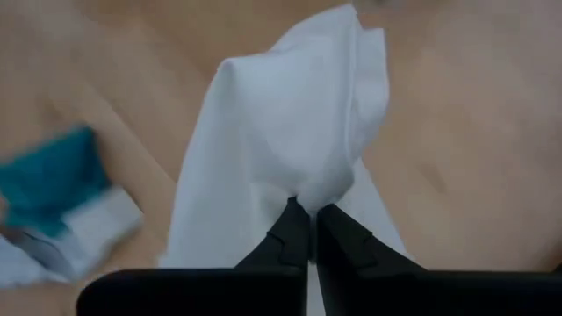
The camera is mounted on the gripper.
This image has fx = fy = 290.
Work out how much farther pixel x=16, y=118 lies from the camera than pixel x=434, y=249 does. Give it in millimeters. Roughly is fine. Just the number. 50
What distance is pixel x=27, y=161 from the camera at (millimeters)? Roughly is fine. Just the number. 242
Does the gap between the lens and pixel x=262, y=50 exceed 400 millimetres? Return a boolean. False
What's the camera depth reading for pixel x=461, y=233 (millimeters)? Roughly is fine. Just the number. 236
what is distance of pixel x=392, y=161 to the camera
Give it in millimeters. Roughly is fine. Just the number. 250
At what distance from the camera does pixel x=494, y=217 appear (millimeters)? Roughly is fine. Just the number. 236
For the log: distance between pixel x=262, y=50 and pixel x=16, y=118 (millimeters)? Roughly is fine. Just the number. 259
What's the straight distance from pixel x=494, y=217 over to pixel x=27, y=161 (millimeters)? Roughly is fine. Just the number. 399
